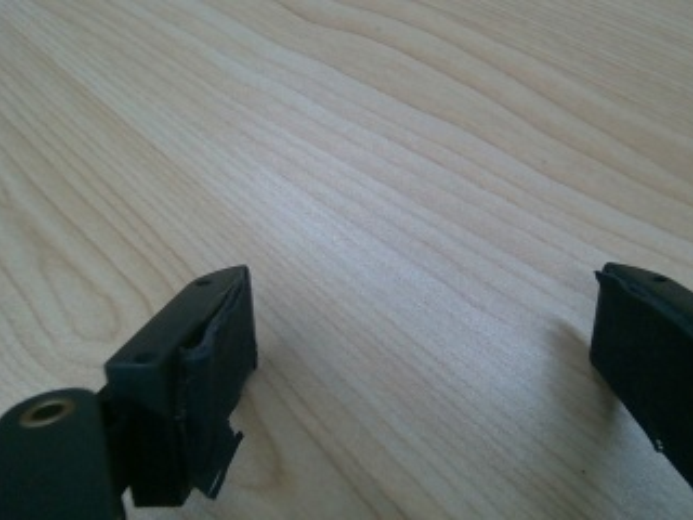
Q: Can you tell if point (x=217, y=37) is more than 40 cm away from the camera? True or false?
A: false
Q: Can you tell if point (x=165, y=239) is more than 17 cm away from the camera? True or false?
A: false
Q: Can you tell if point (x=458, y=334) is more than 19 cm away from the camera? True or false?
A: false
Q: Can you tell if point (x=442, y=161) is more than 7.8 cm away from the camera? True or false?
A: true
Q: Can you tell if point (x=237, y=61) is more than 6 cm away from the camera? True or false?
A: true
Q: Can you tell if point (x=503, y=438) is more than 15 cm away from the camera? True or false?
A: false
